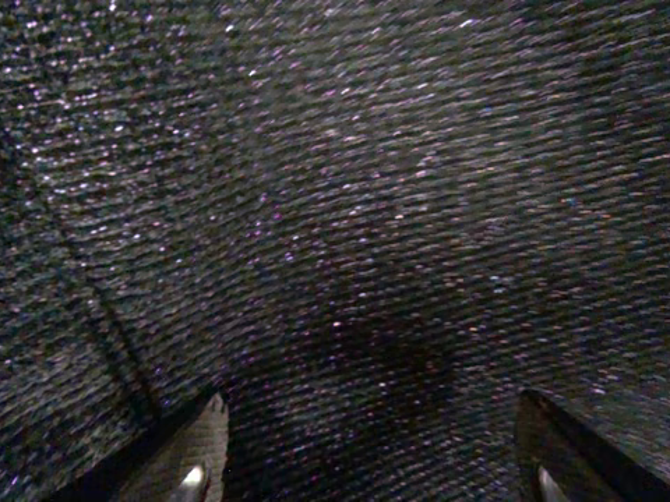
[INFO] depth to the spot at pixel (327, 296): 11.7 cm
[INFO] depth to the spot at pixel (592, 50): 10.2 cm
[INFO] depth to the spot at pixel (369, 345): 11.7 cm
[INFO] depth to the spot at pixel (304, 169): 11.3 cm
